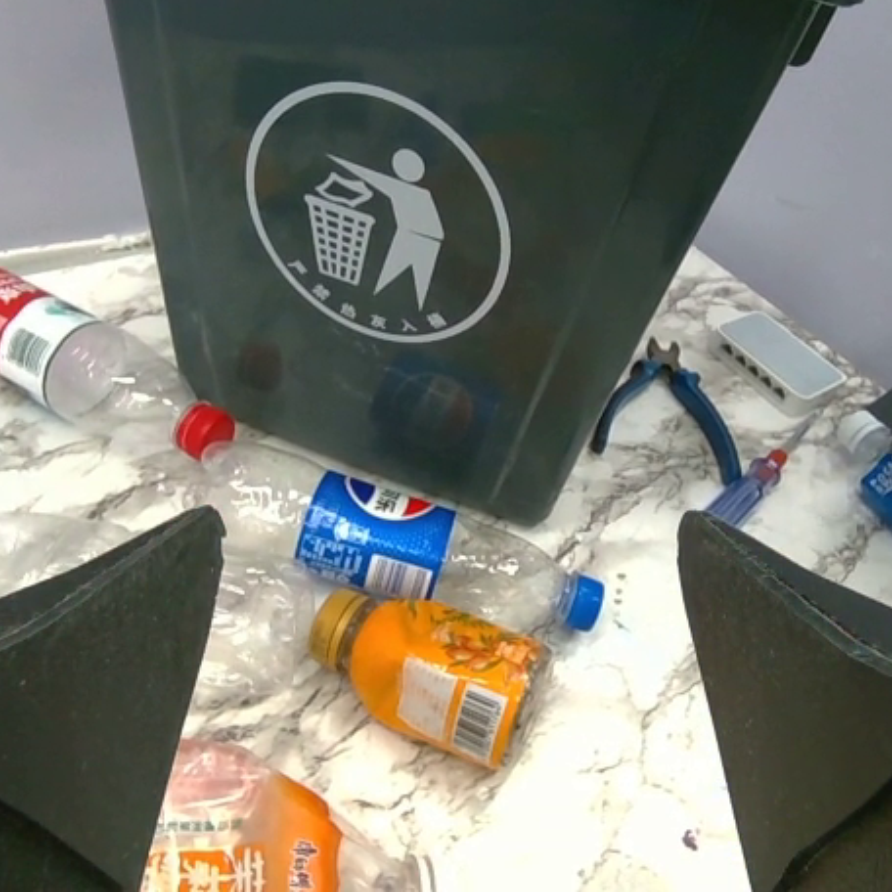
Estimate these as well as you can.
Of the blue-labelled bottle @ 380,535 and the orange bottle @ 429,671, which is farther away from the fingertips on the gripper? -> The blue-labelled bottle.
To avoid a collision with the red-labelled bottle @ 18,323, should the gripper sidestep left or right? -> Right.
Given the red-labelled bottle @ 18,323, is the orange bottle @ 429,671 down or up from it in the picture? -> Down.
